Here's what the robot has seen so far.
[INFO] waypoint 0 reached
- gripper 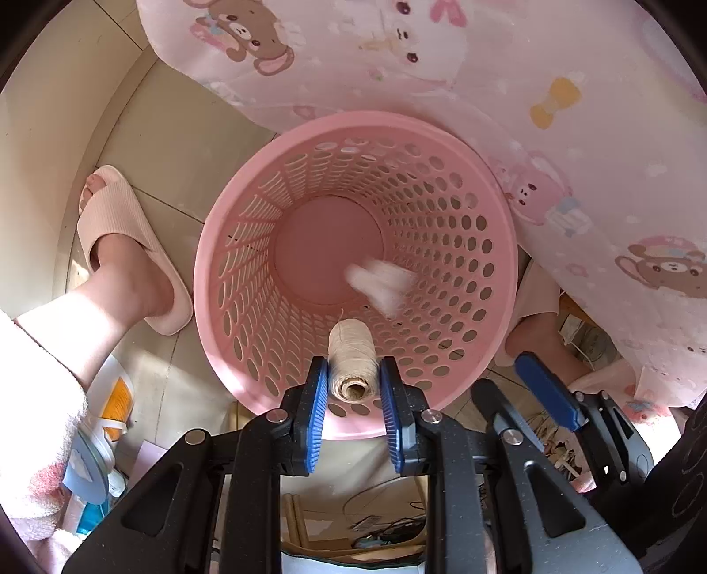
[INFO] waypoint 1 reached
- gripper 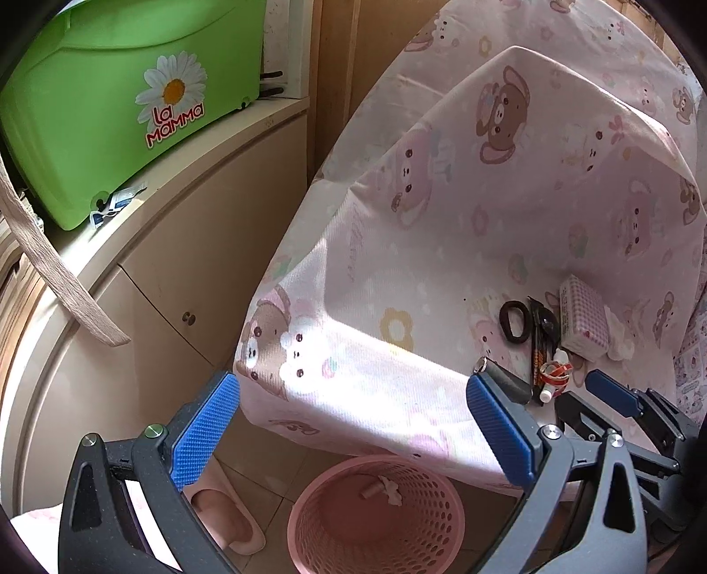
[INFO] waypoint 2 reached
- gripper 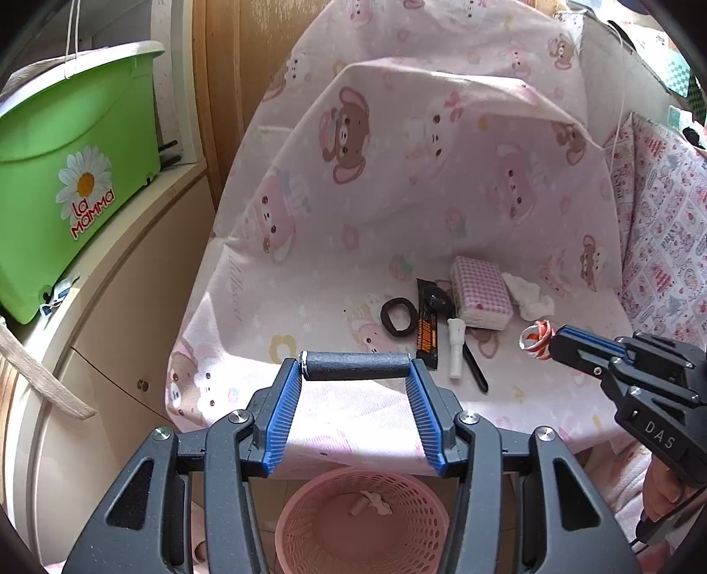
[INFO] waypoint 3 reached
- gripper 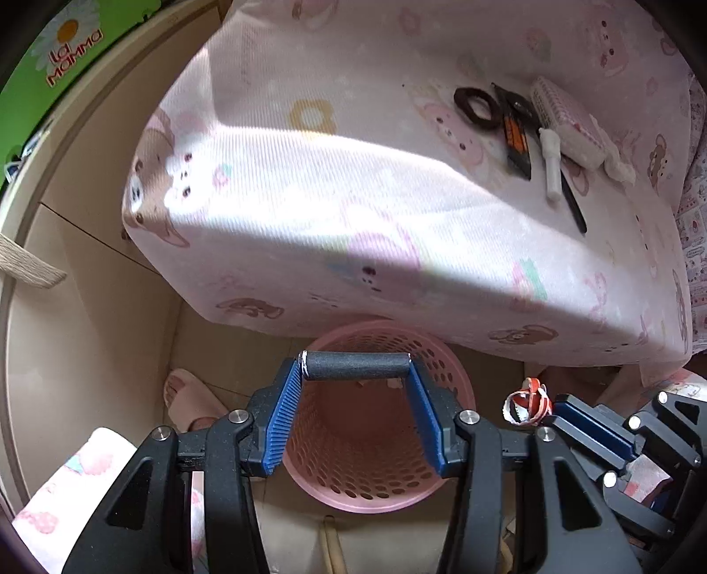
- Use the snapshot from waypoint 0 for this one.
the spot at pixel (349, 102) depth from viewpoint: 16.0 centimeters
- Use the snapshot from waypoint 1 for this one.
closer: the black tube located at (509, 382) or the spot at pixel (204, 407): the spot at pixel (204, 407)
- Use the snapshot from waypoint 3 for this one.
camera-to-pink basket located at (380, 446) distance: 43.1 centimeters
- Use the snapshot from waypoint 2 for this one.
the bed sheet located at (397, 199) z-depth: 25.9 centimeters
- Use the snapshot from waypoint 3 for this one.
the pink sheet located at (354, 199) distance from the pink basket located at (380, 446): 45.2 centimeters
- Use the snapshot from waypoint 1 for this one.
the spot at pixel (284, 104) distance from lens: 37.9 centimeters
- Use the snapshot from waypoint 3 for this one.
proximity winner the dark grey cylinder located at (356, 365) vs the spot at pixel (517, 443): the spot at pixel (517, 443)
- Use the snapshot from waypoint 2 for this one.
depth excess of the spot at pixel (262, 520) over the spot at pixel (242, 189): 11.3 centimeters
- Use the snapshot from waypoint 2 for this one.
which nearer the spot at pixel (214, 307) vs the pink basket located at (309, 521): the spot at pixel (214, 307)
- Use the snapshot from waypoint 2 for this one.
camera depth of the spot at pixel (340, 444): 16.8 centimeters
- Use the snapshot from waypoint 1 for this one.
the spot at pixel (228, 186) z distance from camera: 34.9 centimeters
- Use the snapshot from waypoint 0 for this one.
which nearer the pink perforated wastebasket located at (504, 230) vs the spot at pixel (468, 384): the pink perforated wastebasket located at (504, 230)
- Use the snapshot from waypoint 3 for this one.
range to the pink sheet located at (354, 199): 10.8 centimeters
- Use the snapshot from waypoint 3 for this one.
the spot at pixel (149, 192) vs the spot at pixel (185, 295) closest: the spot at pixel (149, 192)
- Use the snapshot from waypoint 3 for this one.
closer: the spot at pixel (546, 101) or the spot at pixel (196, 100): the spot at pixel (196, 100)
